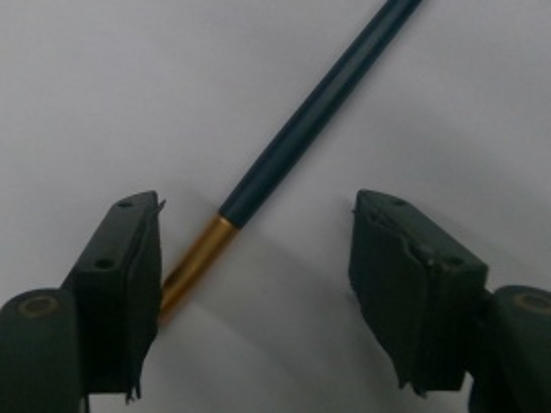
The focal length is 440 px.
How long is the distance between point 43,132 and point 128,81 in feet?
0.09

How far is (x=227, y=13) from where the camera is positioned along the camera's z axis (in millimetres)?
113

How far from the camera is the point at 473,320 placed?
7.1 cm

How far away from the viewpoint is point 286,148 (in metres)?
0.11

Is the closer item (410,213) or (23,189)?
(410,213)

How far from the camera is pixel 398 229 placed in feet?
0.26

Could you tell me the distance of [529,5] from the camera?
111mm

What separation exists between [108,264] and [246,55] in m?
0.07

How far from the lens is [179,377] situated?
0.371 feet

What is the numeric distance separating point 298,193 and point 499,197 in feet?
0.15

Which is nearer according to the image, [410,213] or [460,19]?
[410,213]

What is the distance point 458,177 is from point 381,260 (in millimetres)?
41

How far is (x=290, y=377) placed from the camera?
0.369ft

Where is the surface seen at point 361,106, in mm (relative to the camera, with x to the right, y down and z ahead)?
(21, -25, 112)

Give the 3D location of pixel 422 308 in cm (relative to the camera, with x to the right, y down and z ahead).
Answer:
(2.2, 1.6, 7.1)

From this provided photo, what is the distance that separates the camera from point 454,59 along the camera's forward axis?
112 millimetres

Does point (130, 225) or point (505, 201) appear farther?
point (505, 201)

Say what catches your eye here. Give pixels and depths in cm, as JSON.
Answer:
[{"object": "pencil", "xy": [317, 96], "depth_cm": 11.1}]
